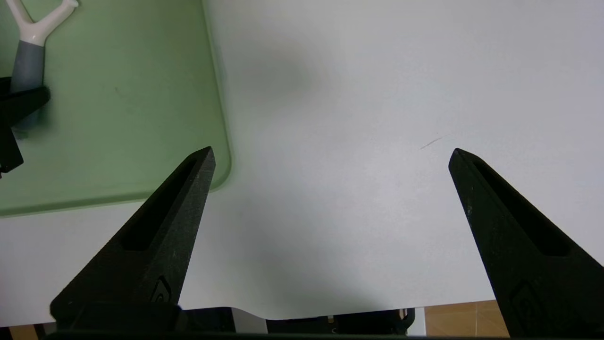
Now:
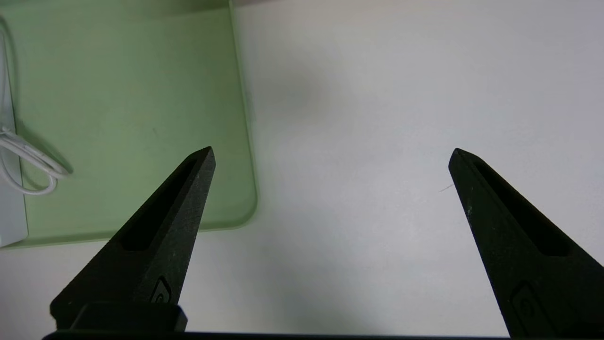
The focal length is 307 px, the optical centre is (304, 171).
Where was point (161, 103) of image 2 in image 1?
[122, 59]
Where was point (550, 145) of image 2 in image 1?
[530, 100]
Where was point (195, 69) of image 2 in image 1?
[157, 21]
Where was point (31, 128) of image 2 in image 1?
out of view
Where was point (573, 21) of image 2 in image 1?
out of view
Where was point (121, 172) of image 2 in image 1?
[83, 136]
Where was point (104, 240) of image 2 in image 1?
[70, 210]
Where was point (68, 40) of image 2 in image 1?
out of view
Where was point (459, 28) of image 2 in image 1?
out of view
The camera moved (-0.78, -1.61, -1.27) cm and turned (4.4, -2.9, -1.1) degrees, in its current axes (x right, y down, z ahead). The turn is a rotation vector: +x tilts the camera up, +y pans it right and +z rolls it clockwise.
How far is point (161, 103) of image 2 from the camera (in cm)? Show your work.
Match in image 1: (122, 59)
Lens distortion: small
Without the rotation = (122, 59) rotated by (-4.4, 2.9, 1.1) degrees = (148, 85)
Disparity in y = 85 - 103 = -18 px
Pixels from centre = 85 - 171 = -86 px
Depth = (focal length * move down - pixels from centre * move ahead) / disparity = (307 * (-1.61) - (-86) * (-1.27)) / (-18) = (-494.27 - 109.22) / (-18) = -603.49 / (-18) = 33.5 cm
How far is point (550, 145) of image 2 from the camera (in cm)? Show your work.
Match in image 1: (530, 100)
Lens distortion: small
Without the rotation = (530, 100) rotated by (-4.4, 2.9, 1.1) degrees = (553, 127)
Disparity in y = 127 - 145 = -18 px
Pixels from centre = 127 - 171 = -44 px
Depth = (focal length * move down - pixels from centre * move ahead) / disparity = (307 * (-1.61) - (-44) * (-1.27)) / (-18) = (-494.27 - 55.88) / (-18) = -550.15 / (-18) = 30.6 cm
